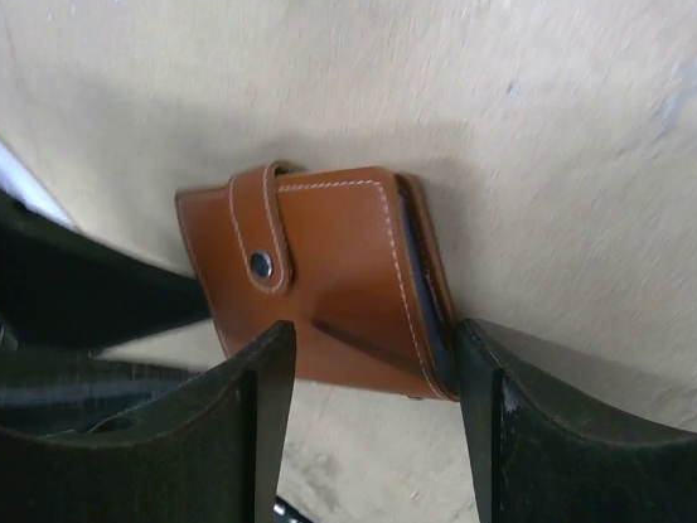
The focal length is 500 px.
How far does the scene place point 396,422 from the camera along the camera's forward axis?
184 millimetres

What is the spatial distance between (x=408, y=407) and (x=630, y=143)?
115 mm

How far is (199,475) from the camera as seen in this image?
0.070 meters

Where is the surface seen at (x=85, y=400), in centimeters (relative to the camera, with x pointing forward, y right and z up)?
(13.9, -7.3, -3.8)

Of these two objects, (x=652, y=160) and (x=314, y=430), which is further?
(x=314, y=430)

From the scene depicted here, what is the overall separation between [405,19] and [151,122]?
12.2 centimetres

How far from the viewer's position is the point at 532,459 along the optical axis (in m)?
0.072

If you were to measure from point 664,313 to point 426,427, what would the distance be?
0.303ft

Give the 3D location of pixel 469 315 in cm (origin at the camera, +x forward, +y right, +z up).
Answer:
(14.6, 3.6, -1.6)

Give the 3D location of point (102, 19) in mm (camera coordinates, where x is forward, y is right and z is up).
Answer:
(197, -95, 93)

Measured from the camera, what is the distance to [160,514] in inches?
2.42

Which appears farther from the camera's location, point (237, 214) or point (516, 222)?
point (237, 214)

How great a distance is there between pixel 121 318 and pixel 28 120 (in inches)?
5.61

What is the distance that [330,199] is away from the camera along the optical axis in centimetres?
13.3

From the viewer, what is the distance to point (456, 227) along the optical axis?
13.7 centimetres

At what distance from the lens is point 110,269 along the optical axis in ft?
0.593

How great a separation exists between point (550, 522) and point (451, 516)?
13.6cm

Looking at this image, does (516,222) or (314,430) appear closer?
(516,222)

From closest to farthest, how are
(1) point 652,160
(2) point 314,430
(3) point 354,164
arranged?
(1) point 652,160
(3) point 354,164
(2) point 314,430

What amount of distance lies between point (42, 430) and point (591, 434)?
142mm

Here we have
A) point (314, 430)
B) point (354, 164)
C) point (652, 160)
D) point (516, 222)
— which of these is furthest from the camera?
point (314, 430)

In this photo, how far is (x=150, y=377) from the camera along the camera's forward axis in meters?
0.150

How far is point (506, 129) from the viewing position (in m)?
0.119
